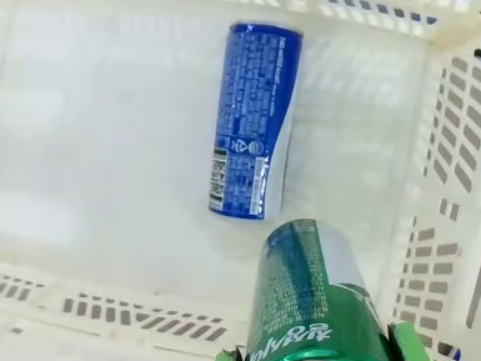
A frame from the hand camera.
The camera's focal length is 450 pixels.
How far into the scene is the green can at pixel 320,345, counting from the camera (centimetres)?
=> About 11.0cm.
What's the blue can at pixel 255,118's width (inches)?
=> About 1.7in.
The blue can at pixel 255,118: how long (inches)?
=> About 5.0in.
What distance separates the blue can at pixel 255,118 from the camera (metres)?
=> About 0.284m.
